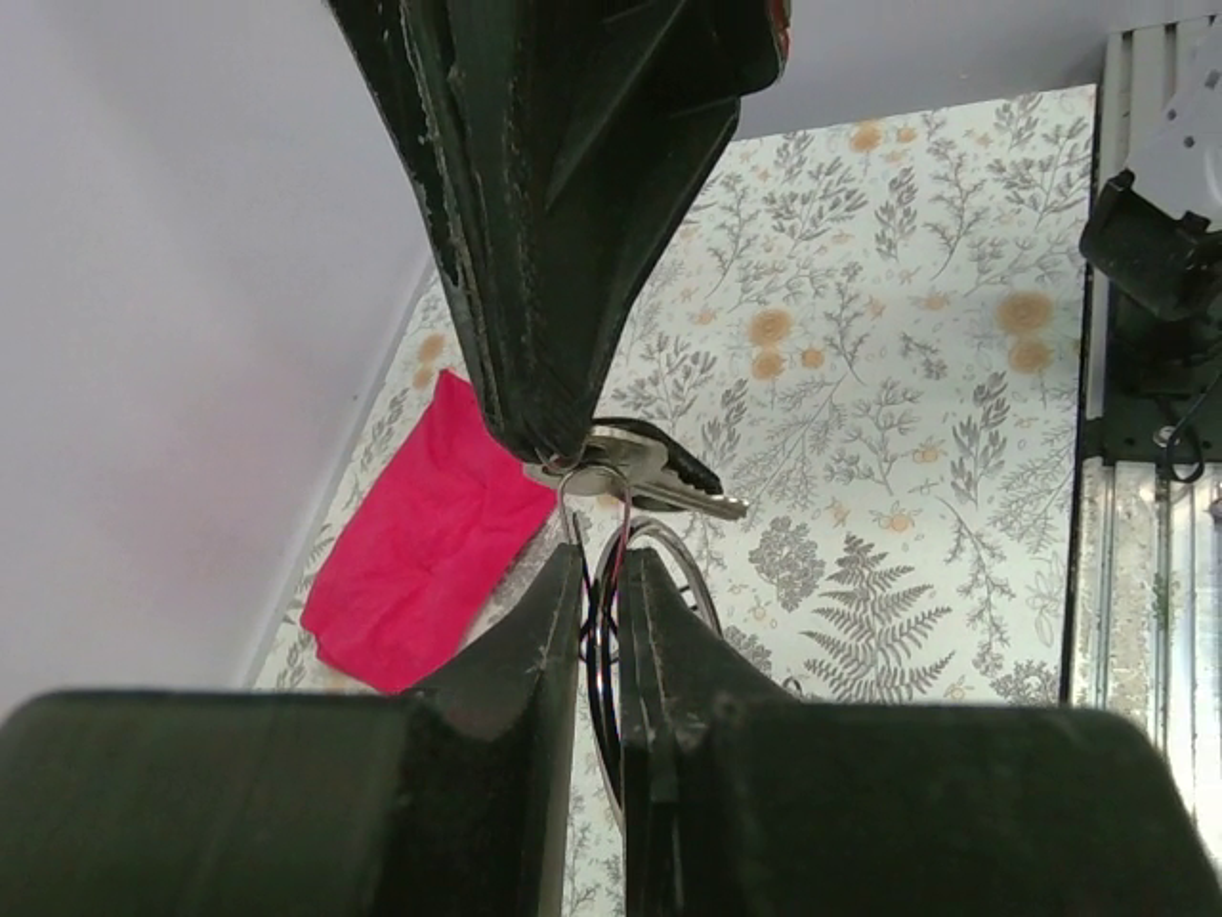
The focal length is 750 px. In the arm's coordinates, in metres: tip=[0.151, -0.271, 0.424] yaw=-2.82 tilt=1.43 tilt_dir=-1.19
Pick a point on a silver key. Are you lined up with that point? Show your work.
Silver key: pixel (638, 457)
Where the gripper would land if lowered straight down: (870, 803)
Gap right in the picture: about 0.018 m (measured parallel to the ground, though from here the point appears left of the landing spot)
Gap up in the picture: about 0.010 m
Picture right, in the arm's axes = (cos(yaw), sin(yaw)) = (cos(-2.82), sin(-2.82)) = (-0.949, -0.316)
Picture up, in the arm's axes = (-sin(yaw), cos(yaw)) = (0.316, -0.949)
Move = gap right * picture right + gap up * picture up = 0.018 * (-0.949, -0.316) + 0.010 * (0.316, -0.949) = (-0.014, -0.015) m
New position = tip + move = (0.151, -0.271) + (-0.014, -0.015) = (0.137, -0.286) m
Distance to move = sqrt((-0.014)^2 + (-0.015)^2) = 0.021 m
Lined up (within 0.02 m)? 0.021 >= 0.02, so no
